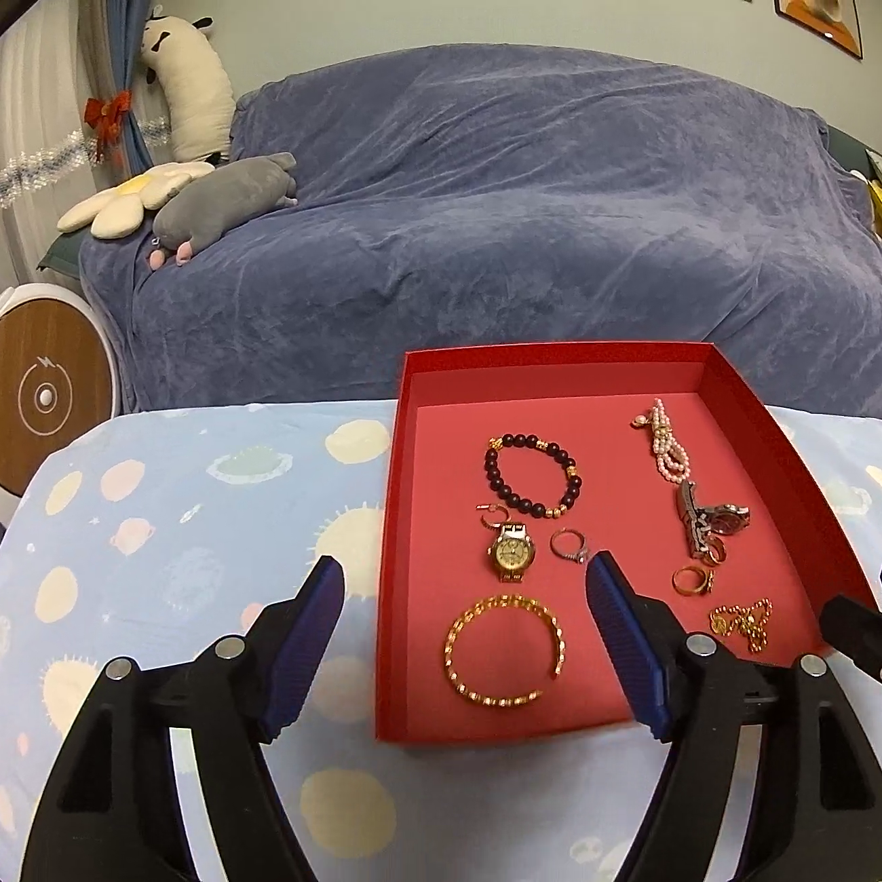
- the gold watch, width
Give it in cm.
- Approximately 2.3 cm.
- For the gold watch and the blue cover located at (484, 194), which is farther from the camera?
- The blue cover.
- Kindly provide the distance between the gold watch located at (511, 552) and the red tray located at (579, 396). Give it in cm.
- Approximately 15.7 cm.
